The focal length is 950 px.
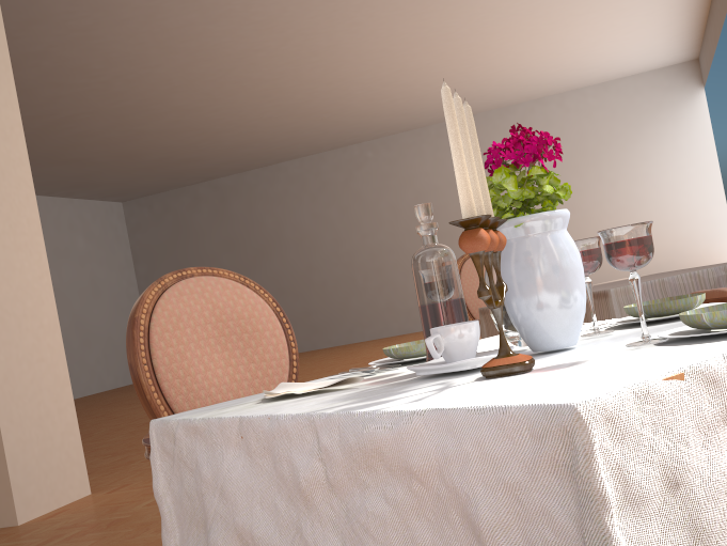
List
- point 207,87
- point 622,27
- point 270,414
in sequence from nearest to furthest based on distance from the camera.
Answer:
point 270,414, point 207,87, point 622,27

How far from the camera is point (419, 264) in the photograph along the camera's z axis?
1.28 meters

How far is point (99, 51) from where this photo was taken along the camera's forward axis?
10269 millimetres

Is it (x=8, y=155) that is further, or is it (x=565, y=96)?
(x=565, y=96)

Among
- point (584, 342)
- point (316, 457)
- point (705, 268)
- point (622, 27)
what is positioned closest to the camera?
point (316, 457)

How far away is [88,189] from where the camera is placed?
18.6 meters

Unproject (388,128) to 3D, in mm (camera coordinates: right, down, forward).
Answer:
(468, -2782, 18410)

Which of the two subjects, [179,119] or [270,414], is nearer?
[270,414]

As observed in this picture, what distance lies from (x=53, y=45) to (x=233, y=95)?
3871 mm

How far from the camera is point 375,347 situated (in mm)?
16027

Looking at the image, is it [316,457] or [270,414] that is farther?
[270,414]

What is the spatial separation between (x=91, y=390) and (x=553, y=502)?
1876 centimetres

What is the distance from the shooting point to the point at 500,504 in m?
0.82

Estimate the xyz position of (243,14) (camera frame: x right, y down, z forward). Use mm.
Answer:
(-1262, -2719, 10006)

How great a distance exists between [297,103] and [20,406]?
33.9ft

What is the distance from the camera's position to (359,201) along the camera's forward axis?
19.5 m

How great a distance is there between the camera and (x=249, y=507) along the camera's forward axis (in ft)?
3.77

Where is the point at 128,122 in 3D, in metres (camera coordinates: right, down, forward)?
(-3.42, -2.19, 13.72)

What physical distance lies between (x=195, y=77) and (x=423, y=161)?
25.4 feet

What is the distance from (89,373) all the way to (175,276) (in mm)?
17487

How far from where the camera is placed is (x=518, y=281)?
1.20m

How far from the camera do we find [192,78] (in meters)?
12.1

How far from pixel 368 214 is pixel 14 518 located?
15.0m
